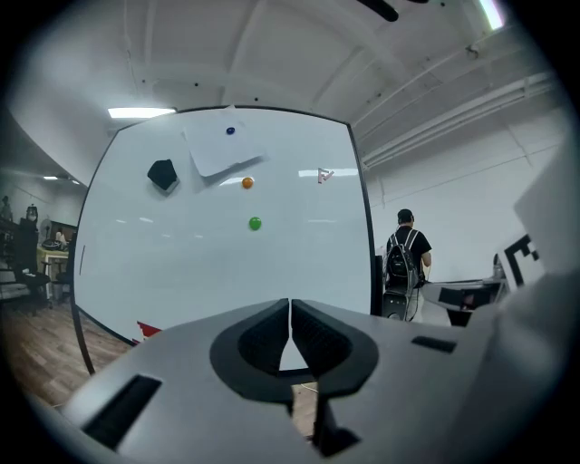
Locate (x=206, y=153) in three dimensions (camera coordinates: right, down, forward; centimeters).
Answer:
(-26.1, -24.7, 35.5)

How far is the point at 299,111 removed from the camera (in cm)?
46.9

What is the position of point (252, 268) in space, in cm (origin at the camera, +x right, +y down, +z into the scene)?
(-9.1, 8.9, 32.1)

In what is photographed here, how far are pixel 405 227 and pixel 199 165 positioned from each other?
5.745ft

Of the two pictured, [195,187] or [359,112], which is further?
[359,112]

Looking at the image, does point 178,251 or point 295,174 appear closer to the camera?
point 178,251

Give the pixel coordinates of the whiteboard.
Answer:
[209, 254]

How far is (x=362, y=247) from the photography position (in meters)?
0.379

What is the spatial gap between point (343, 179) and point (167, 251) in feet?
1.865

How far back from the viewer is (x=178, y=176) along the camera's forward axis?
0.336 meters

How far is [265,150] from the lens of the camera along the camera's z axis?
0.392 m

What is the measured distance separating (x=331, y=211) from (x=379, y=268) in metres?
0.228

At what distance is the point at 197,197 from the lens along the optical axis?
1.095ft

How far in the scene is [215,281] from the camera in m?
0.301

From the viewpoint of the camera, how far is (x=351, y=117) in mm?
2141

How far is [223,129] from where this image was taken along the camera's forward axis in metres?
0.392

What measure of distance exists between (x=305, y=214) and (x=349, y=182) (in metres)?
0.201

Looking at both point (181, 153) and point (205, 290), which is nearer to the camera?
point (205, 290)
